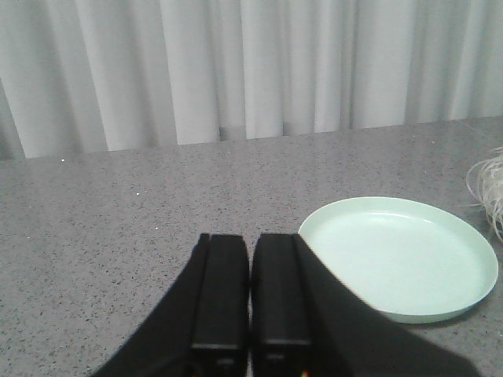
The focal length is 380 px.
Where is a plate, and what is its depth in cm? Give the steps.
Location: (420, 265)
Endpoints: (326, 205), (477, 301)
Apparent size = √((477 − 326)² + (301 − 205)²) = 179 px
Real size ≈ 17.2 cm
Depth = focal length × real size / apparent size = 380 × 17.2 / 179 = 36.5 cm
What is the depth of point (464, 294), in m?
0.357
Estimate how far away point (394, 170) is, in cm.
58.4
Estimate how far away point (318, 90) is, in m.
0.711
